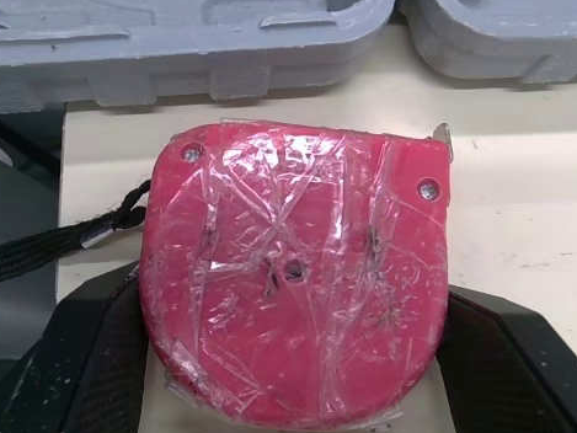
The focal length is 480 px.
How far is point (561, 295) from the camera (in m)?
0.106
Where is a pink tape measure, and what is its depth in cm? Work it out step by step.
Location: (294, 290)
Endpoints: (141, 261), (447, 293)
Size in pixels = √((447 − 141)² + (293 − 261)²) = 308 px
Real size ≈ 5.5 cm
Distance = focal length × real size / size in pixels = 480 × 5.5 / 308 = 8.6 cm
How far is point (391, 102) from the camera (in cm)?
11.6
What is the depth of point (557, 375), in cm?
6.5
